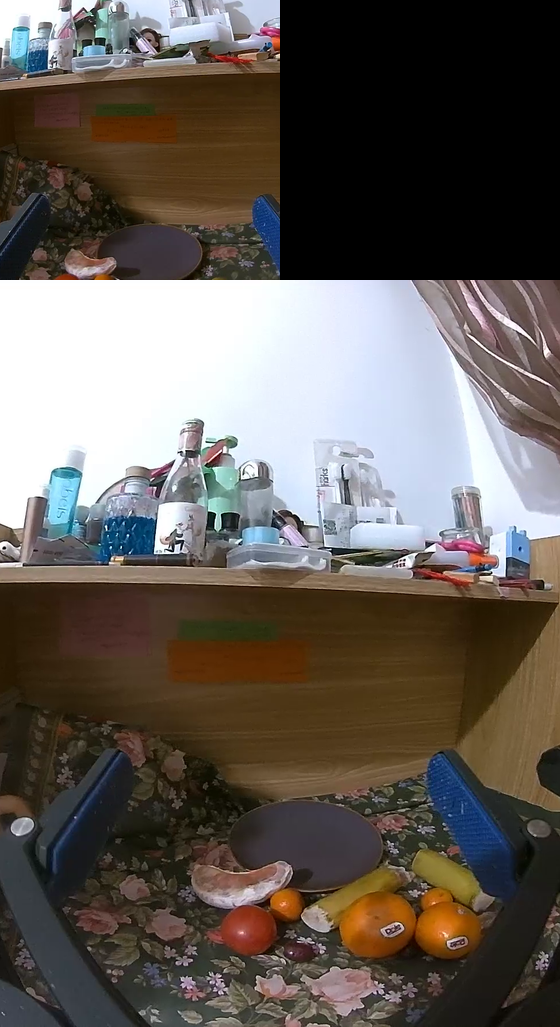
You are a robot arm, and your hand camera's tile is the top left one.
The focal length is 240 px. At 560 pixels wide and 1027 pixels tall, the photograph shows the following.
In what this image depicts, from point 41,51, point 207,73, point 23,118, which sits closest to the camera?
point 207,73

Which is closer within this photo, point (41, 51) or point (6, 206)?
point (41, 51)

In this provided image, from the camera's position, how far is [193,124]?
0.512 metres

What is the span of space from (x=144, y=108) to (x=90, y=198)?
0.238 m

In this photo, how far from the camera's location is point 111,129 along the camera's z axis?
0.565 m

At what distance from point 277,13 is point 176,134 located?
1.230 ft

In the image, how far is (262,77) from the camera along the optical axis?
0.993ft

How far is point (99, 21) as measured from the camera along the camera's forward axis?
17.83 inches

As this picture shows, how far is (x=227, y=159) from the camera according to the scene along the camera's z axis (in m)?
0.505

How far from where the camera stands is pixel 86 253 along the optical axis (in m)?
0.435

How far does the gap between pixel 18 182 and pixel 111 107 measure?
27.8cm

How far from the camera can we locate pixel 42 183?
0.493 meters

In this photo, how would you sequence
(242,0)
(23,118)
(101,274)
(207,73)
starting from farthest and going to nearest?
(23,118), (242,0), (101,274), (207,73)

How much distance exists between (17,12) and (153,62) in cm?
57.5

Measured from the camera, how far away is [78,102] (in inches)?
22.67

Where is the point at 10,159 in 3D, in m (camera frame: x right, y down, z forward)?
(-0.295, 0.046, 0.487)

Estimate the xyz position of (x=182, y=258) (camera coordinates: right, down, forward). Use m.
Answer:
(0.075, 0.220, 0.399)

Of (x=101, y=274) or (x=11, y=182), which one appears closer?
(x=101, y=274)

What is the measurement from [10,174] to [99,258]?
278 mm

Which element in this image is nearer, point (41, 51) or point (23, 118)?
point (41, 51)

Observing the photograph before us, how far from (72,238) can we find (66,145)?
0.244m

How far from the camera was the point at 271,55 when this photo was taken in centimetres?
27.3

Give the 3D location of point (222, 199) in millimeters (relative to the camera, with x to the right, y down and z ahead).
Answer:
(190, 139, 522)
